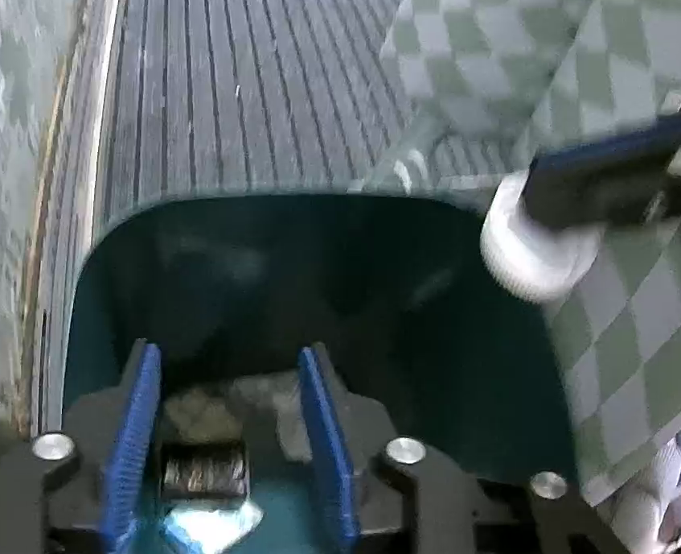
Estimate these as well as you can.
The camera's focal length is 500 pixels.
Subtracting the depth of point (x=186, y=510) from that of point (x=83, y=61) gives 0.068 m.
distance from point (x=271, y=106) to point (x=502, y=48) is roughly 0.420 m
In camera coordinates, point (x=271, y=106) has a depth of 0.627 m.
The camera depth at point (x=329, y=19) is 0.748 m.
Depth comparison of point (x=502, y=48) and point (x=350, y=144): the farther is point (x=350, y=144).
The distance between the lens and point (x=302, y=84) is 0.662 m.
